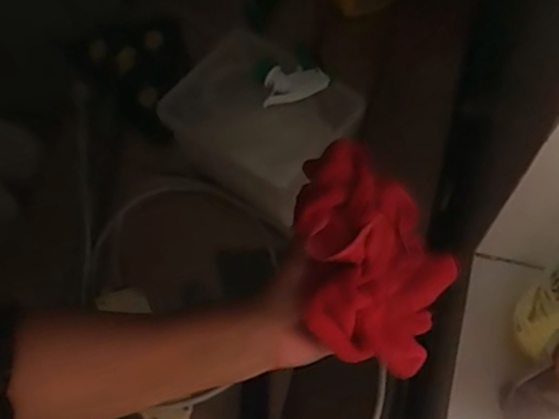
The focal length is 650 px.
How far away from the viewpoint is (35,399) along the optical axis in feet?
1.317

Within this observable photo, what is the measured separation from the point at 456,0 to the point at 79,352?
62.6 cm

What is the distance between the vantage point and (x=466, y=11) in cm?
79.6

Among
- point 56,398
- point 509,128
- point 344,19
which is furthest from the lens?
point 344,19

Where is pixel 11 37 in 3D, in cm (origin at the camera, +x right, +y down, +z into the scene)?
(-52.9, -34.0, 128.9)

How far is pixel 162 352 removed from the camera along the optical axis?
0.422 metres

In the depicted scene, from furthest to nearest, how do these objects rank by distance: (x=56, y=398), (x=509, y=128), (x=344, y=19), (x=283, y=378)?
(x=344, y=19)
(x=509, y=128)
(x=283, y=378)
(x=56, y=398)

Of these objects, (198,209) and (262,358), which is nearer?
(262,358)

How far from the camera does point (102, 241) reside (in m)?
0.829

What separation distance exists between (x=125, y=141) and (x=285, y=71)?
0.267 meters

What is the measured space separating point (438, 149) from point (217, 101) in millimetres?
310

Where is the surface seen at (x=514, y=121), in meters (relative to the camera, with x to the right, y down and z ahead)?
(0.283, -0.106, 0.783)

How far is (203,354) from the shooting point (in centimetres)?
42.9

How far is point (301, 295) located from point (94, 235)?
0.480 m

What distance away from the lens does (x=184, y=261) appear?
811mm

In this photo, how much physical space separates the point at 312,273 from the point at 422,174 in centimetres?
47.6

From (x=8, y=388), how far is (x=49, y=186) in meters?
0.567

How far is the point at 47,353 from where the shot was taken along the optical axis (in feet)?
1.325

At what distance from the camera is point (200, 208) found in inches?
31.95

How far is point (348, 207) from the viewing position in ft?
1.427

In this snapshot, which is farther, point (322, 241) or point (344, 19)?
point (344, 19)

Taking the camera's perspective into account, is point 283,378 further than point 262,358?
Yes

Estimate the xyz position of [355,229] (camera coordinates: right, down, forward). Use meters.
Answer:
(0.050, 0.013, 0.426)
